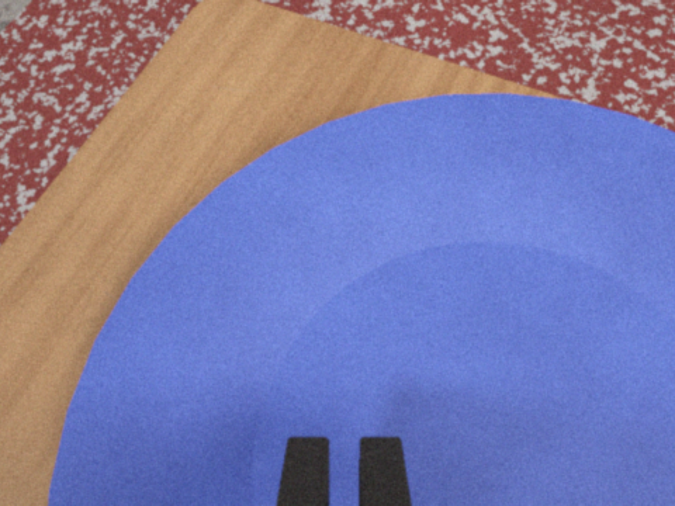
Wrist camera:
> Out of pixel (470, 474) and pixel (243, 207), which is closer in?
Pixel (470, 474)
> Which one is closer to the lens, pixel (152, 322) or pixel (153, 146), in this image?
Pixel (152, 322)
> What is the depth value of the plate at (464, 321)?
19.4 cm
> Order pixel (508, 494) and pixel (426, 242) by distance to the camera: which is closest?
Pixel (508, 494)
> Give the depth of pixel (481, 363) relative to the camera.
18.7 cm
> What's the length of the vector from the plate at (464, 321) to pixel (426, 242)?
3.0 cm
